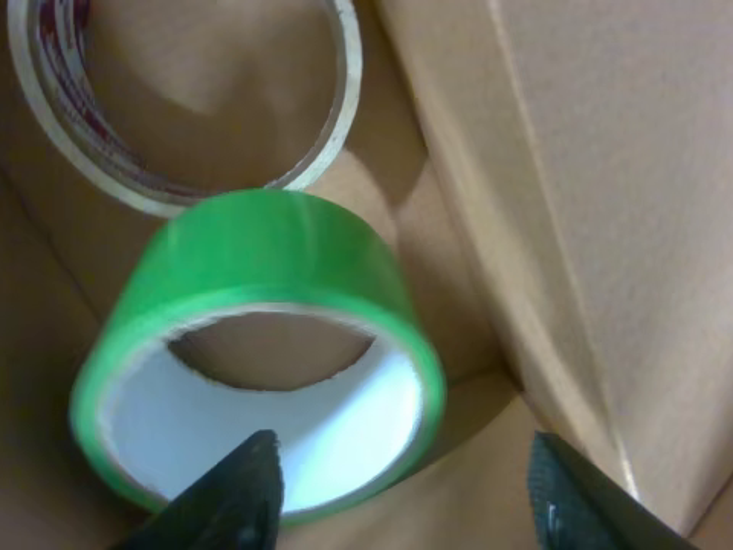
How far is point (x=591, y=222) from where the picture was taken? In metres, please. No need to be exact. 0.08 metres
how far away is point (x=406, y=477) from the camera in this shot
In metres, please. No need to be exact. 0.16 metres
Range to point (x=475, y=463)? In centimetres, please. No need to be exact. 15 centimetres
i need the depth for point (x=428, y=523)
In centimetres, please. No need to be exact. 14 centimetres
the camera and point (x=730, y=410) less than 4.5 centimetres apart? no
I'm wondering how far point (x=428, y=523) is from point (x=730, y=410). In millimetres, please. 84 millimetres
